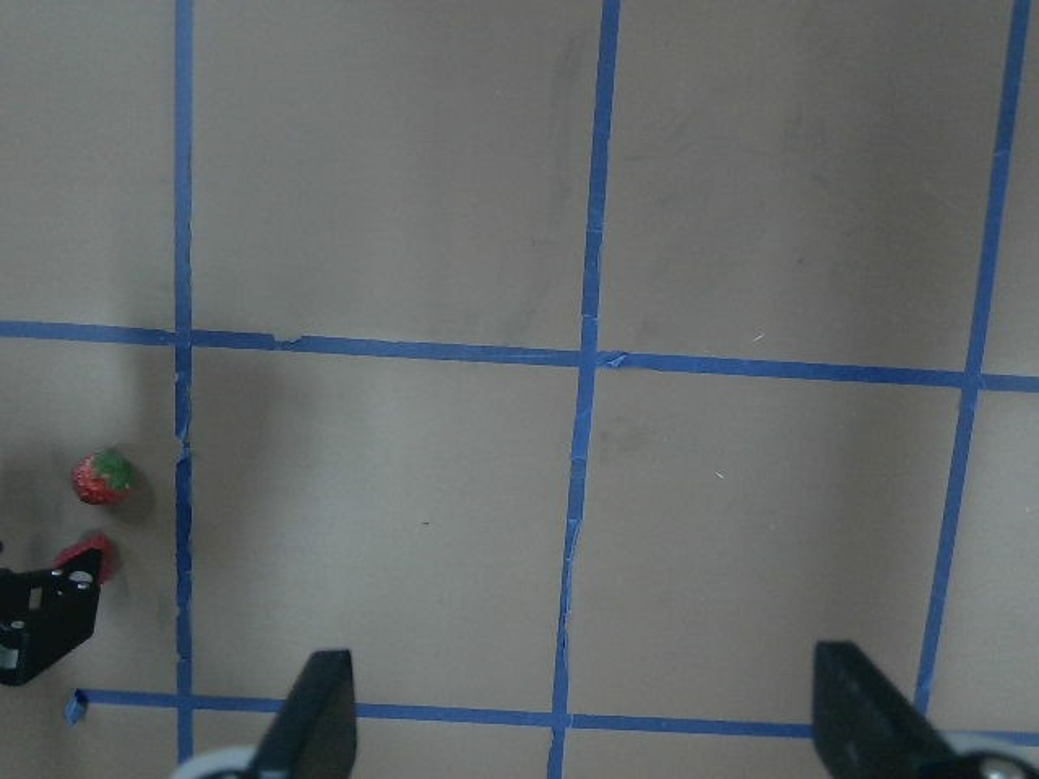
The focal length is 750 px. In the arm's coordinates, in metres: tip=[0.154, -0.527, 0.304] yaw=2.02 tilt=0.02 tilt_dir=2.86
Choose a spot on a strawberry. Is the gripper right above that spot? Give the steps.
Strawberry: at (103, 477)
Going straight down, the gripper lands at: (538, 443)
Gap right in the picture ≈ -0.254 m
Gap up in the picture ≈ -0.009 m
Picture right, in the arm's axes = (cos(yaw), sin(yaw)) = (cos(2.02), sin(2.02)) = (-0.434, 0.901)
Picture up, in the arm's axes = (-sin(yaw), cos(yaw)) = (-0.901, -0.434)
Move = gap right × picture right + gap up × picture up = -0.254 × (-0.434, 0.901) + (-0.009) × (-0.901, -0.434) = (0.118, -0.225) m
Target = tip + move = (0.154, -0.527) + (0.118, -0.225) = (0.272, -0.752) m
Length of the move = √(0.118² + (-0.225)²) = 0.254 m
Lined up (within 0.02 m)? 0.254 ≥ 0.02, so no
